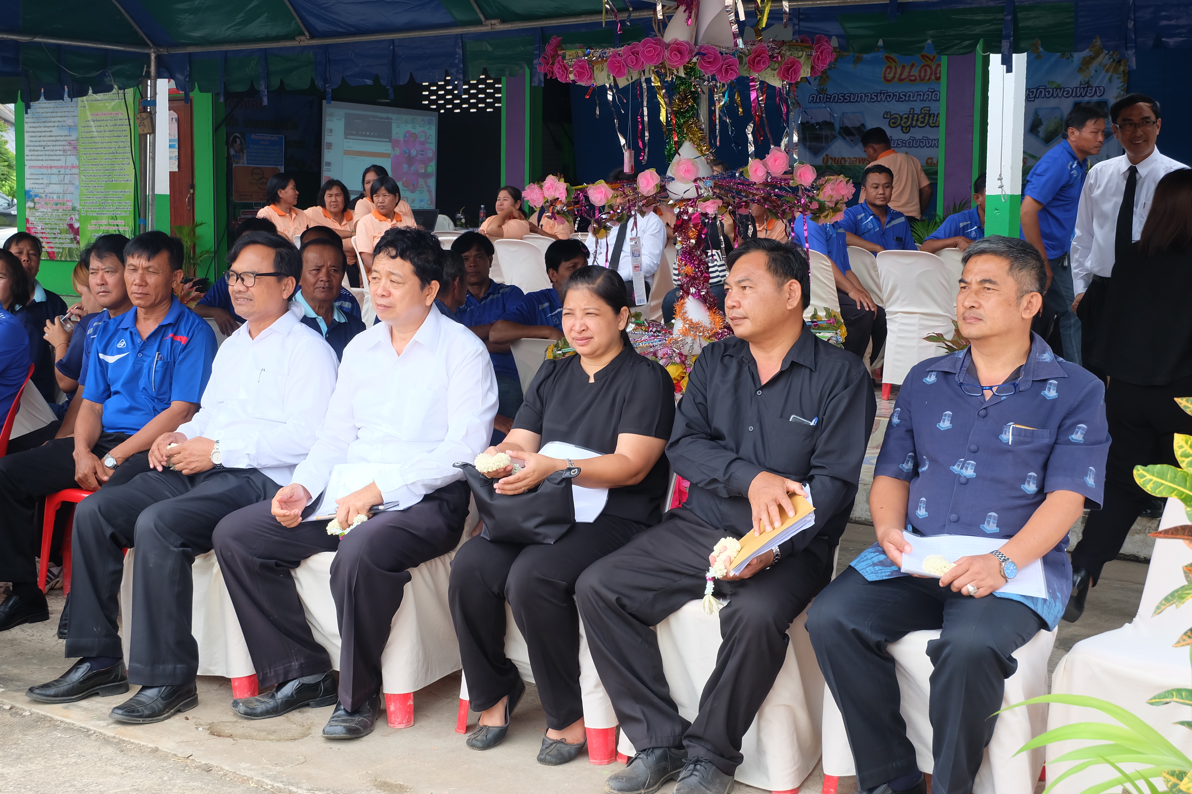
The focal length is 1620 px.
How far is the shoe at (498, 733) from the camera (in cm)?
404.0
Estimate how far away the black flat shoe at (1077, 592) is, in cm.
533.0
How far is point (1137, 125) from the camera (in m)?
6.230
